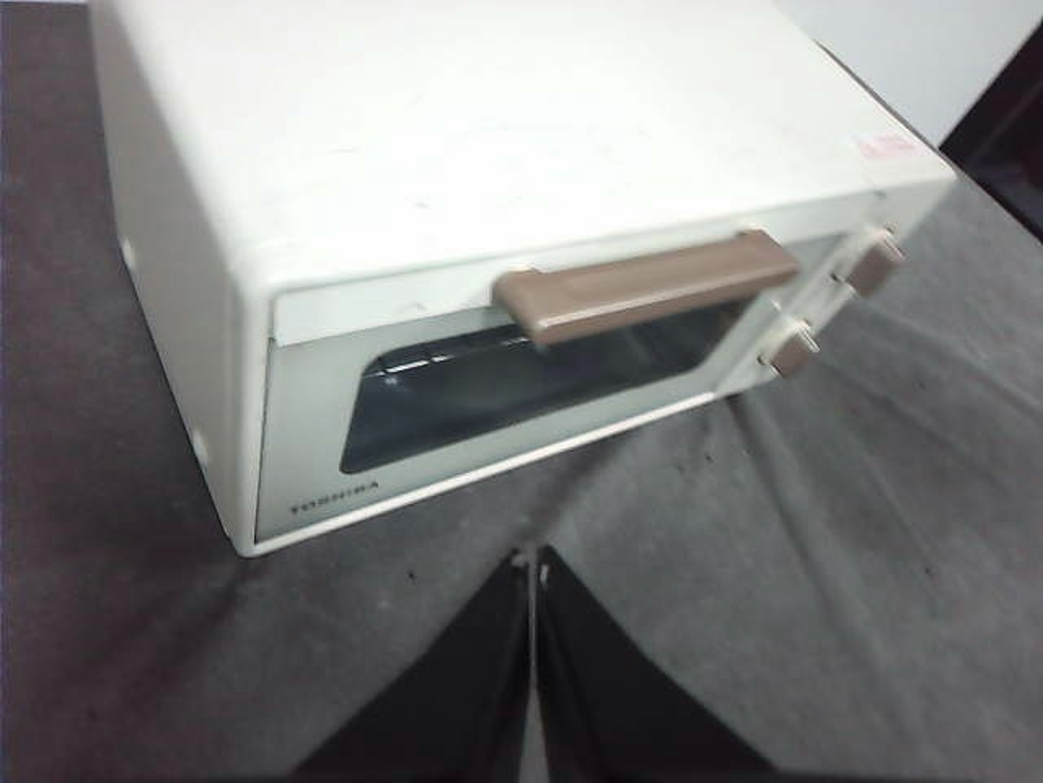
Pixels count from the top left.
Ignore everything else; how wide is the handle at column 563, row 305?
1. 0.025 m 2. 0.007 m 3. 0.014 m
1
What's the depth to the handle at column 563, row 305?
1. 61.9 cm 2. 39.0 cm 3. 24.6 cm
3
